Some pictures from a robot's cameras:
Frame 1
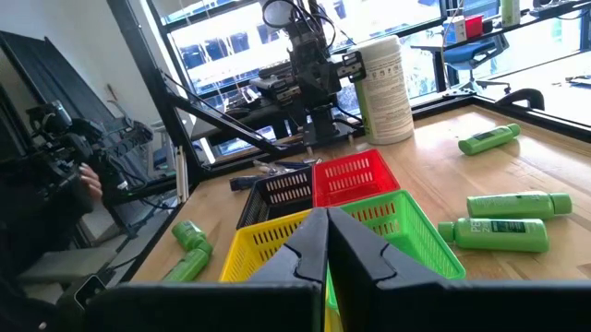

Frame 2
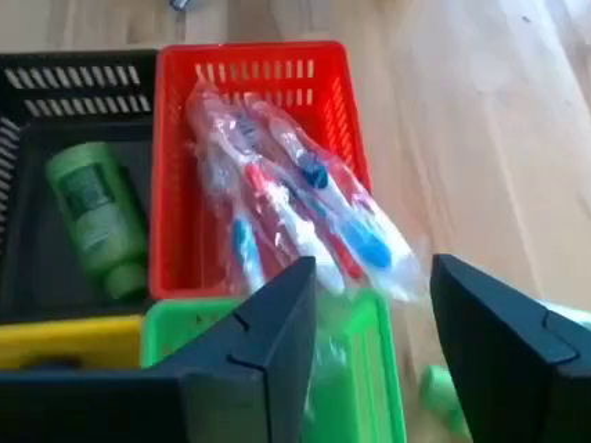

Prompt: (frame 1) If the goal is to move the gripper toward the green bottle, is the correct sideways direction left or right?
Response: right

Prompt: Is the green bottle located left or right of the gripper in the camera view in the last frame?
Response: left

